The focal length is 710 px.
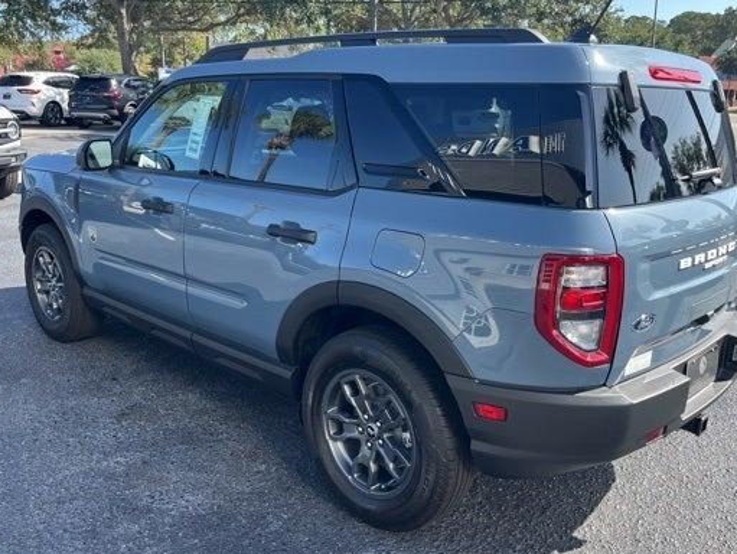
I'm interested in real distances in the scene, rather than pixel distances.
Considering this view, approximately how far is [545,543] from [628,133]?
63.8 inches

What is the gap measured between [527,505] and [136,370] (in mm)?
2566

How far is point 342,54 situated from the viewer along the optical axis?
3.00m

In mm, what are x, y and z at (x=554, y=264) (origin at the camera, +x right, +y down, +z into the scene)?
(589, -39, 2222)

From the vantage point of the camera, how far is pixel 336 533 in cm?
287

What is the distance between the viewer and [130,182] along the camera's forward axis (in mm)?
3954

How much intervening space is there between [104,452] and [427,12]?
25.9 meters

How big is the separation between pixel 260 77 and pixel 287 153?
1.49ft

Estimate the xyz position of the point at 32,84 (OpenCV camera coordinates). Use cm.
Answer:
(-1085, -622, 2292)

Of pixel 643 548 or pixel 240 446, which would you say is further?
pixel 240 446

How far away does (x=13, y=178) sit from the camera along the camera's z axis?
1071cm

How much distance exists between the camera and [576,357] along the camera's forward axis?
2.30 metres

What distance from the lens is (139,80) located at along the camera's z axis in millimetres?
22729

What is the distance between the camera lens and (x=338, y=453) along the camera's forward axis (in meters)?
3.04

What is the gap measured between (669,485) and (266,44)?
2.89 meters

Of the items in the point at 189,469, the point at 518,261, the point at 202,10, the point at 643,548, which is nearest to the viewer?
the point at 518,261

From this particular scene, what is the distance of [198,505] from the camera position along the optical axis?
3.03m

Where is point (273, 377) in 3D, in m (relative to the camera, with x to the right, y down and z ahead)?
(-0.44, 0.46, 3.27)

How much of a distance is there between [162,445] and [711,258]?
8.72ft

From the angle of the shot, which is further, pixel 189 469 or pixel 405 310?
pixel 189 469

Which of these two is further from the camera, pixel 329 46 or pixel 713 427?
pixel 713 427

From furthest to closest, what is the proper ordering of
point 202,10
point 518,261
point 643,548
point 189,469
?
point 202,10
point 189,469
point 643,548
point 518,261

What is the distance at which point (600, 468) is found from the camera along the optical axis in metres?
3.36
